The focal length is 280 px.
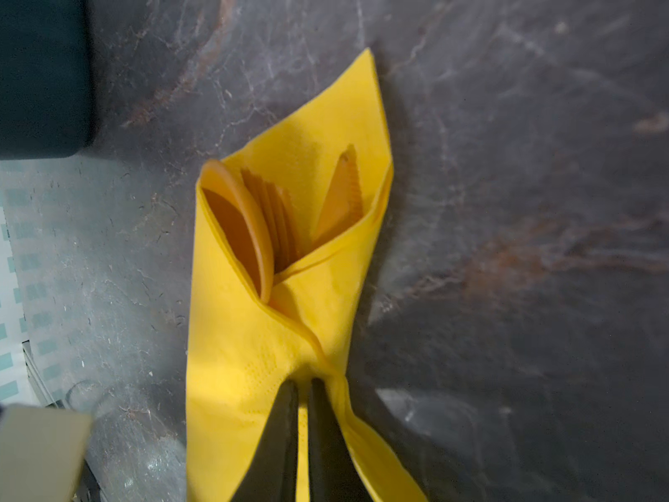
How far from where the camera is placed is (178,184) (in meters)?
0.123

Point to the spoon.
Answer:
(244, 226)

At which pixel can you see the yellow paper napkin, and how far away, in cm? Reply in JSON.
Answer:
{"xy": [240, 347], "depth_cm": 9.6}

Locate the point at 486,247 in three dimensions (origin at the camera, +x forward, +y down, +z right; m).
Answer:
(0.066, -0.001, 0.033)

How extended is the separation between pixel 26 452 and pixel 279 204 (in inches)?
3.38

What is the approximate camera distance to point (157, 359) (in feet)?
0.549

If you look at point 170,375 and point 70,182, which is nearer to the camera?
point 170,375

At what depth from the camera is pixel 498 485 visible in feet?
0.244

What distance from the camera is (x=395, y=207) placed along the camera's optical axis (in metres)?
0.074

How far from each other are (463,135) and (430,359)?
0.170 ft

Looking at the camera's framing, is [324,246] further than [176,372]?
No

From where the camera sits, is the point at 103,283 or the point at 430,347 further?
the point at 103,283

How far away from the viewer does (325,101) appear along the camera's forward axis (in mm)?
76

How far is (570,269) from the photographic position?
60 mm

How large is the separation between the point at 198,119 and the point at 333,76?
65 millimetres

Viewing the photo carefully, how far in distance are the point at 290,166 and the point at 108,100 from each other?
14.4cm

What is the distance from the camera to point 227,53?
0.094m

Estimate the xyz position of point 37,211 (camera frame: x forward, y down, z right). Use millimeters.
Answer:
(278, -42, -335)

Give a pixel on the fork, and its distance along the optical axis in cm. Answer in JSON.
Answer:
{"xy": [278, 218], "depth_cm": 8.7}

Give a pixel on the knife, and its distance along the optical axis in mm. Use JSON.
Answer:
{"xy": [341, 200], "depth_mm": 78}

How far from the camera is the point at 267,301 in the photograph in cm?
8.5
